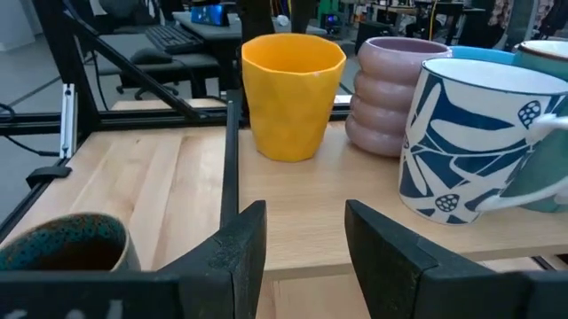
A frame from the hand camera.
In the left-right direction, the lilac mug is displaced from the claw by 3.4 inches to the right.
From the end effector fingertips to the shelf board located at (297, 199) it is 5.2 inches.
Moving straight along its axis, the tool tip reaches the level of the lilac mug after 6.6 inches.
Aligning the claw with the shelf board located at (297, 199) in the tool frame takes 0.1 inches to the right and 2.3 inches down.
